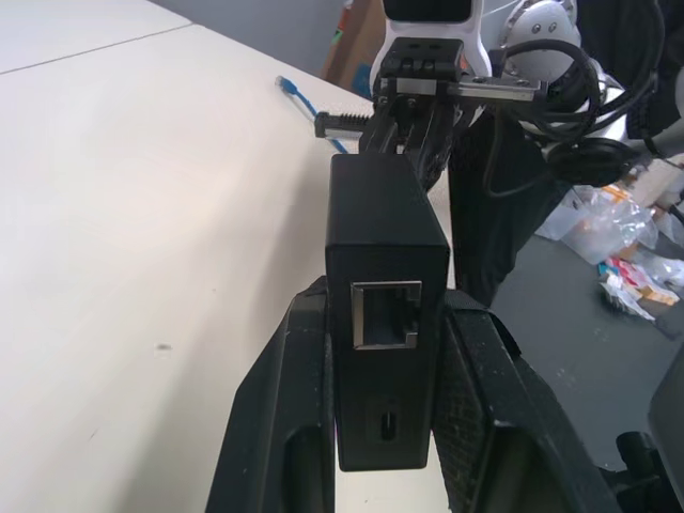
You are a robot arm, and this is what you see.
The distance between the lens and the spot at 98,405 is 6.5 inches.
Taking the spot at 385,390 as the reference, the spot at 260,181 is farther away by 9.8 inches.
As the crow flies, the spot at 464,490 to the spot at 385,390 is 0.8 inches.
Seen from the camera, the spot at 556,27 lies at a depth of 11.0 inches.
The depth gap between the spot at 464,490 and the farther spot at 217,228 is 7.9 inches.
The camera's distance to the spot at 202,255 comes out to 9.6 inches.
The direct distance between the spot at 556,27 and the spot at 98,405 works out to 13.4 inches.
The straight-line distance between the spot at 260,181 and the spot at 202,255 is 4.1 inches.
